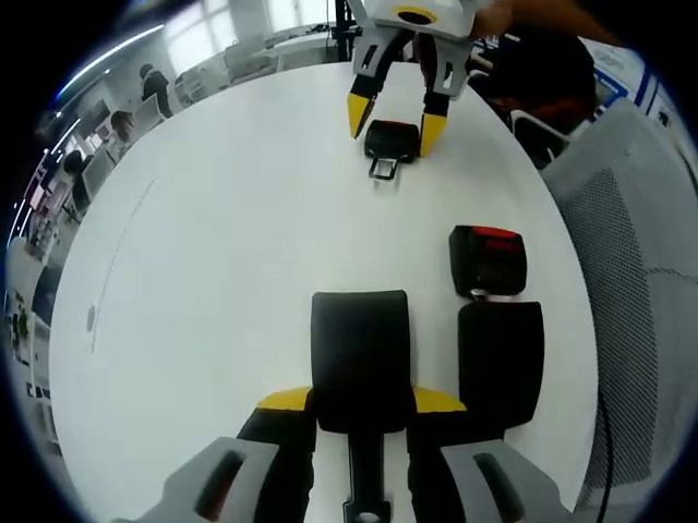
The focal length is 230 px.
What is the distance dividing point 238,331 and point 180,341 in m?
0.059

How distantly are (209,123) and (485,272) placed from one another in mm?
481

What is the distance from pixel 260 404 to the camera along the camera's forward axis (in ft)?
0.269

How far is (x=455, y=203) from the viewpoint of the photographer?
0.176 m

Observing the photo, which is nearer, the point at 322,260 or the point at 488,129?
the point at 322,260

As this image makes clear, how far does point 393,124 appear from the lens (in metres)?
0.189

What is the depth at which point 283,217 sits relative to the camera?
0.577 ft

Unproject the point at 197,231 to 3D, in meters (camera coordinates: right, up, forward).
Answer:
(-0.152, 0.043, 0.178)

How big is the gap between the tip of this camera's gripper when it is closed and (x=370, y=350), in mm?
29

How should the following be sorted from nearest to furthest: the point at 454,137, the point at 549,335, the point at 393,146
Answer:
the point at 549,335 < the point at 393,146 < the point at 454,137

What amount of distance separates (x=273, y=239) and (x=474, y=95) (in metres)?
0.437

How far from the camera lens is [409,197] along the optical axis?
0.586ft

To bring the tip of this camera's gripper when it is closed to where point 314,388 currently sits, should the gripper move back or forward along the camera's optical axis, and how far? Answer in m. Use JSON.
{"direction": "back", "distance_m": 0.020}

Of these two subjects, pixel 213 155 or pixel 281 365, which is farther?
pixel 213 155

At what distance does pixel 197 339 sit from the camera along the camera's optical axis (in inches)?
5.40

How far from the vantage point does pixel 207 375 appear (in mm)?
127

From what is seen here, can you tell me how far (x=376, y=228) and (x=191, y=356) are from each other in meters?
0.172

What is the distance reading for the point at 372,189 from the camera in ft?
0.603

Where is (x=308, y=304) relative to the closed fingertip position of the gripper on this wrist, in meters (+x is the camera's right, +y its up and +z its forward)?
(-0.036, 0.040, 0.030)

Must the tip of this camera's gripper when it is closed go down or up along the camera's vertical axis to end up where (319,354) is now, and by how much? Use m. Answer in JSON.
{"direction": "up", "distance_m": 0.023}

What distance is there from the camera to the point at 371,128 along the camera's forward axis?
18.8cm

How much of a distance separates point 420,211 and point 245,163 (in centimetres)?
19.3

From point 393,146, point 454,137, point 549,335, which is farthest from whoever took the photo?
point 454,137

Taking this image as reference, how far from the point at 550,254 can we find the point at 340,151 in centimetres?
22.3

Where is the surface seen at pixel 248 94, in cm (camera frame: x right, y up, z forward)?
(-23.8, 39.4, 33.9)

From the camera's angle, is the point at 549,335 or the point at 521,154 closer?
the point at 549,335

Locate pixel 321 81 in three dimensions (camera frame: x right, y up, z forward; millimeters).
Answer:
(-72, 377, 323)
